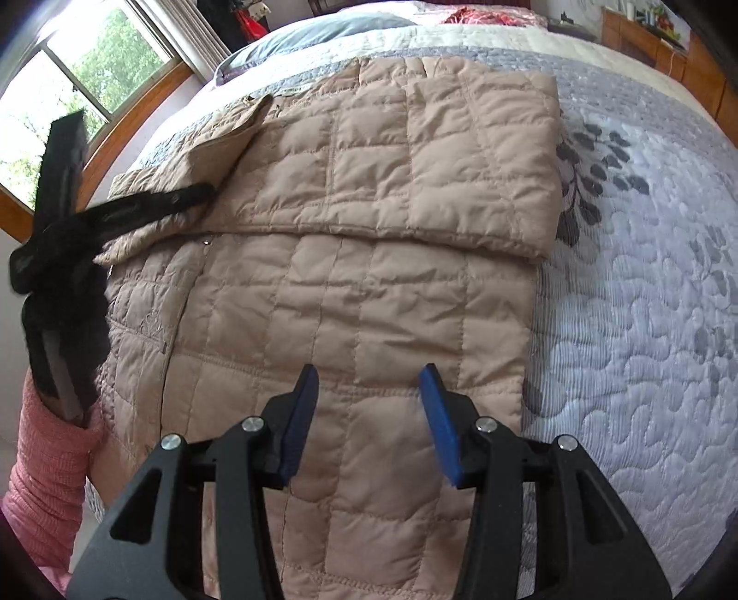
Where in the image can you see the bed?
[645, 323]

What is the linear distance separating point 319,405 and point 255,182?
0.171 meters

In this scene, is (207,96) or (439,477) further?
(207,96)

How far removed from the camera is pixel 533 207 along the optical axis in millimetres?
120

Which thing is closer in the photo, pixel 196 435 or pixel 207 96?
pixel 196 435

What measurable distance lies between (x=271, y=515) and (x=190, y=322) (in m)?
0.137

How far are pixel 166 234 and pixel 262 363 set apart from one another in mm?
179

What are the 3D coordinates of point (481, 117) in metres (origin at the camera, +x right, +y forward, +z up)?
(0.074, 0.149, 0.126)

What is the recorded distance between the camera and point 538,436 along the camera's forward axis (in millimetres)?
111

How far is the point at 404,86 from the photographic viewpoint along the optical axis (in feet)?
0.626

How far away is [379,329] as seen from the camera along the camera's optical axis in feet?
0.435

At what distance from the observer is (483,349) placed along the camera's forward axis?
11.6 cm

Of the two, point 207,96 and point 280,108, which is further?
point 207,96

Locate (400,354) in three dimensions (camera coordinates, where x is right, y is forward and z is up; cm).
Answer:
(1.3, 12.6, -2.3)

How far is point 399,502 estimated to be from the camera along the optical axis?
10.0cm

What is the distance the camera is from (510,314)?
0.119 m

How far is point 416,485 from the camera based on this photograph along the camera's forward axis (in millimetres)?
102

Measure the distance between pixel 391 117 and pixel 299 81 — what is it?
0.258 m
